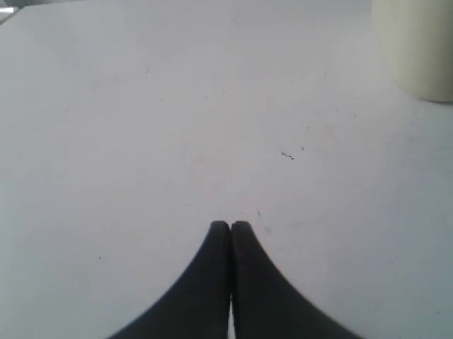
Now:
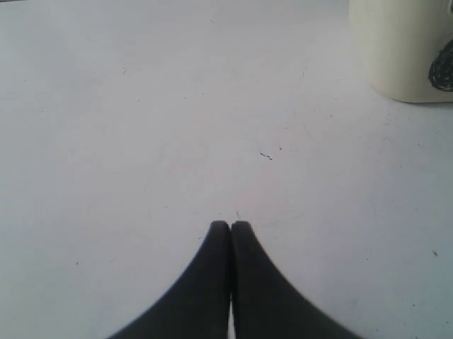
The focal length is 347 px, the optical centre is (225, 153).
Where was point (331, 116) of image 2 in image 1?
[354, 115]
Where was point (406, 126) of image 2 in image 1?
[434, 126]
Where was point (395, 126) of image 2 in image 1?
[422, 126]
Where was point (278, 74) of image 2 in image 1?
[300, 73]
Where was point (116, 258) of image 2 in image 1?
[136, 255]
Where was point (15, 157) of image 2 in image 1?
[40, 155]
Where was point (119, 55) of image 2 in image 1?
[141, 55]
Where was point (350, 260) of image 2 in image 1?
[374, 264]
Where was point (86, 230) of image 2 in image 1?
[108, 227]
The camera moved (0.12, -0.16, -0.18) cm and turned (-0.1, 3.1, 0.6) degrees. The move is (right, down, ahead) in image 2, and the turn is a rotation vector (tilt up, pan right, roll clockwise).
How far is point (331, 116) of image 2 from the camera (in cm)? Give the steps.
Same point in image 1: (354, 115)
Lens distortion: small
With the camera's turn undone = (354, 115) rotated by (0.1, -3.1, -0.6) degrees = (333, 114)
Shift in x = 333 - 331 = 2 px, too small to triangulate
Estimated depth: about 34.8 cm
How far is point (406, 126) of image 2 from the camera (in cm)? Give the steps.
Same point in image 1: (434, 126)
Lens distortion: small
With the camera's turn undone = (434, 126) rotated by (0.1, -3.1, -0.6) degrees = (409, 124)
Shift in x = 409 - 406 = 3 px, too small to triangulate
Estimated depth: about 32.5 cm
